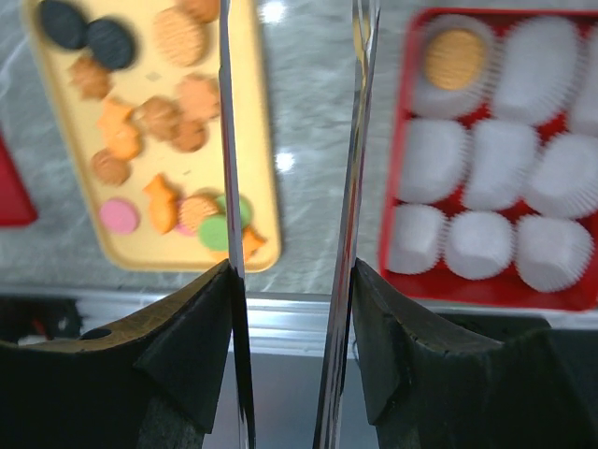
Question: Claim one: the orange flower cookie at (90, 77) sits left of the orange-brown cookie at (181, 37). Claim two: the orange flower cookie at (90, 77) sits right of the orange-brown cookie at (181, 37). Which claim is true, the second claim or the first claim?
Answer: the first claim

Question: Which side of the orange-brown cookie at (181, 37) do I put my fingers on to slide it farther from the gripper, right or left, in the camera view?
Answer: right

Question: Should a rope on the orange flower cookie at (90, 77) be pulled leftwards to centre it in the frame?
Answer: no

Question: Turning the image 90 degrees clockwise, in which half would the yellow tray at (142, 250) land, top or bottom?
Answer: top

